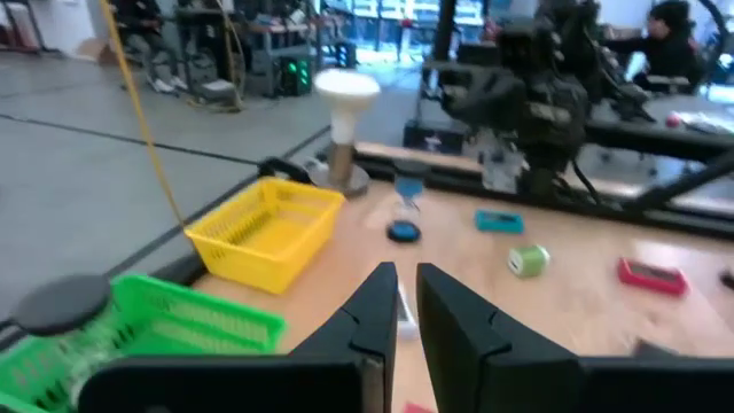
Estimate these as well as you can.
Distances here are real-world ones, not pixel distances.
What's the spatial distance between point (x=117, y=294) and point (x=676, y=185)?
Approx. 67.9 cm
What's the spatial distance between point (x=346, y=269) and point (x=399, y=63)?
Approx. 453.9 cm
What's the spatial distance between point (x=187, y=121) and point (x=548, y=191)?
Approx. 357.9 cm
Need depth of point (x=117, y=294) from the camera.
Approx. 29.3 cm
